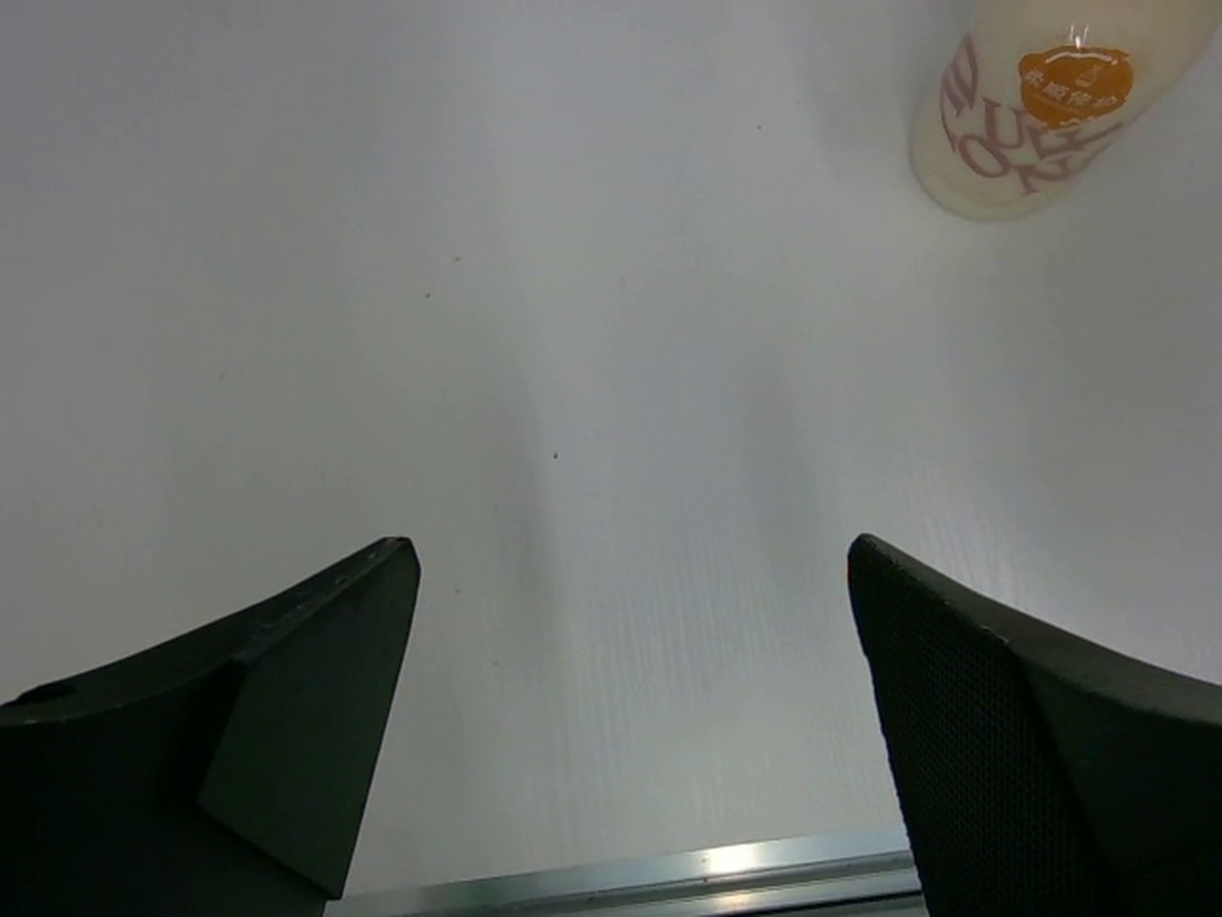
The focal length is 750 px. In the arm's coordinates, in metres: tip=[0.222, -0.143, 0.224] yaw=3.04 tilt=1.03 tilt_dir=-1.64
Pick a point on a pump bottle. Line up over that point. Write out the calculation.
Pump bottle: pixel (1026, 106)
Going straight down, the gripper lands at: (656, 568)
Error right in the image ~ 0.144 m
Error up in the image ~ 0.167 m
Image right, in the arm's axes = (cos(yaw), sin(yaw)) = (cos(3.04), sin(3.04)) = (-0.995, 0.101)
Image up, in the arm's axes = (-sin(yaw), cos(yaw)) = (-0.101, -0.995)
Move = error right * image right + error up * image up = 0.144 * (-0.995, 0.101) + 0.167 * (-0.101, -0.995) = (-0.160, -0.152) m
Goal = tip + move = (0.222, -0.143) + (-0.160, -0.152) = (0.062, -0.295) m
Distance to move = sqrt((-0.160)**2 + (-0.152)**2) = 0.221 m
Already lined up (within 0.02 m)? 0.221 >= 0.02, so no
